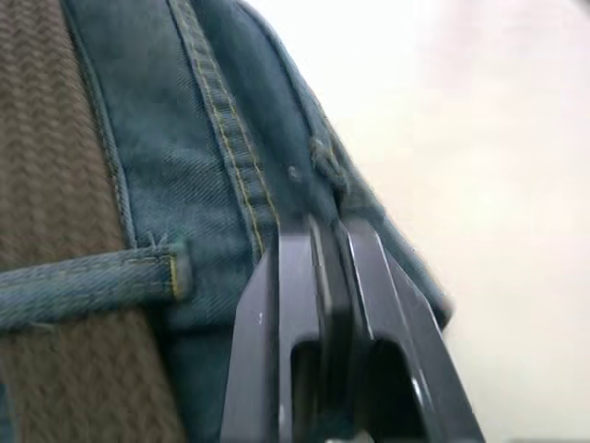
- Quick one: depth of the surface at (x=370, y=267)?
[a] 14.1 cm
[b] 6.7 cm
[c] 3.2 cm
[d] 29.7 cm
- b
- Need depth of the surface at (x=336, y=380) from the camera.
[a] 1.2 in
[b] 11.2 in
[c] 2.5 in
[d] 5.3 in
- c
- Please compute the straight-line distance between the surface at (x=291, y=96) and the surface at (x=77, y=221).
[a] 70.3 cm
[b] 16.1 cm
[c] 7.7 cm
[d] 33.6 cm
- c
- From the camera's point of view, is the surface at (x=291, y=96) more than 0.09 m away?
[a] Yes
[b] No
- a
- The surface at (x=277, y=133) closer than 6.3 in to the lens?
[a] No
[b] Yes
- b
